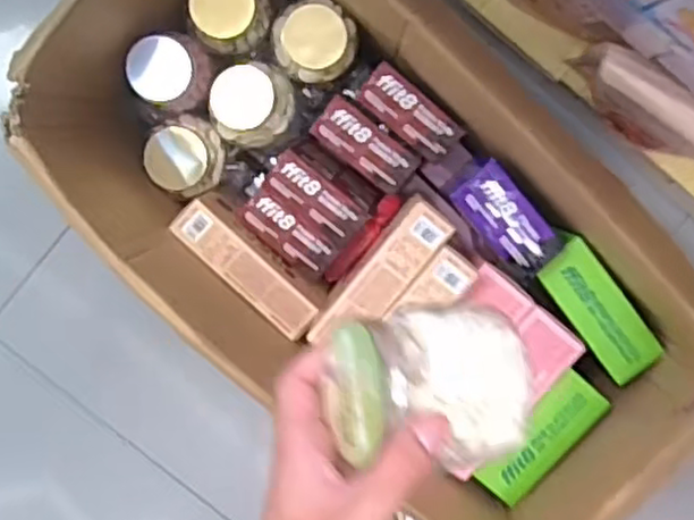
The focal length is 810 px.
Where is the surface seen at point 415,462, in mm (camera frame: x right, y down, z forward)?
(32, 93, 374)

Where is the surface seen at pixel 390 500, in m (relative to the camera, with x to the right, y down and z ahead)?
(0.020, 0.108, 0.369)

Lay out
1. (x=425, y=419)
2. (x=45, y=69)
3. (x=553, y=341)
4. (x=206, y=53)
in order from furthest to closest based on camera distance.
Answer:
1. (x=206, y=53)
2. (x=553, y=341)
3. (x=45, y=69)
4. (x=425, y=419)

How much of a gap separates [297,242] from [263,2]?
9.44 inches

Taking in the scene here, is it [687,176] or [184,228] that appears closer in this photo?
[184,228]

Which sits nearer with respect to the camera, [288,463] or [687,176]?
[288,463]

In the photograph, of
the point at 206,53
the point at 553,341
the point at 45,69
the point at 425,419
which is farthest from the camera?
the point at 206,53

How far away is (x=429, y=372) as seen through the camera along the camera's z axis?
40.9 centimetres

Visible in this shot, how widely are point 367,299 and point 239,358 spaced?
0.15m

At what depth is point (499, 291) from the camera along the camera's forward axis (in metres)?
0.75

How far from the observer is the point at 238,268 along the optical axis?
77.9cm

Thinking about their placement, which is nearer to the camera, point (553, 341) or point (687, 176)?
point (553, 341)

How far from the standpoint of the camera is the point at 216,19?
2.580ft

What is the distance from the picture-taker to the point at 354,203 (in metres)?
0.79

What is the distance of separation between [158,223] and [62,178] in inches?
5.03

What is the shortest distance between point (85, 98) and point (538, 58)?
0.48 metres

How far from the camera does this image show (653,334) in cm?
74.8

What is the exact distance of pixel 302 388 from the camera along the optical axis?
43.0cm

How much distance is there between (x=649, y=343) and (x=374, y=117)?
33.8cm

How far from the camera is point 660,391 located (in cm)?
73.0

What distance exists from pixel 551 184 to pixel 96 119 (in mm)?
418

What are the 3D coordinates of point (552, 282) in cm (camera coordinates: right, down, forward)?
(19.3, 2.1, 74.8)

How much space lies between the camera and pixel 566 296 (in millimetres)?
749
